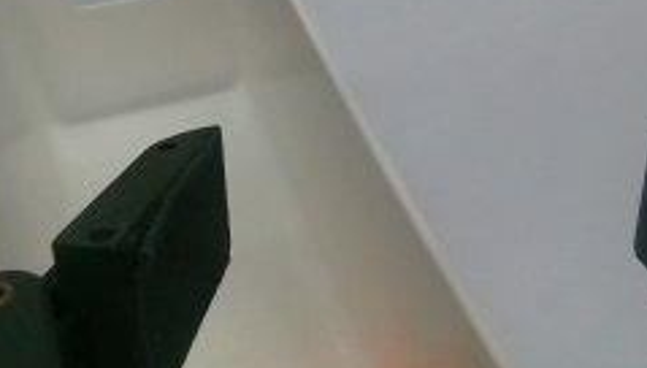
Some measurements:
Calculate the distance from the white oblong bin located at <139, 50> to the surface at <337, 307>. Answer in metres. Round it. approx. 0.14 metres
Is the surface at <504, 339> in front of the surface at <385, 269>, as seen from the camera? Write 1 for yes and 0 for no. 0
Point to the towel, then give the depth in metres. I'd need a view that shows the towel, and this one doesn't.
